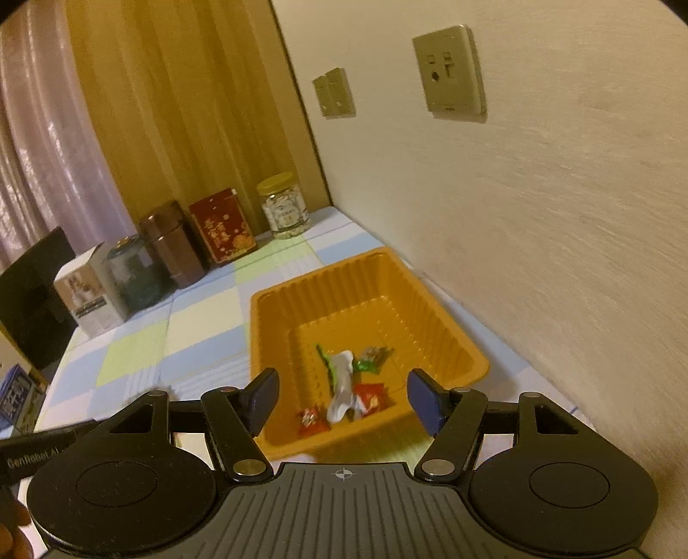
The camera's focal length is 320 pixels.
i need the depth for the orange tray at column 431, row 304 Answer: About 336 mm.
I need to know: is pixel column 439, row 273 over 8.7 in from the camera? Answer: yes
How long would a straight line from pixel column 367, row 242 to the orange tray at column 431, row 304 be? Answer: Approximately 320 mm.
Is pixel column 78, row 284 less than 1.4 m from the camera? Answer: yes
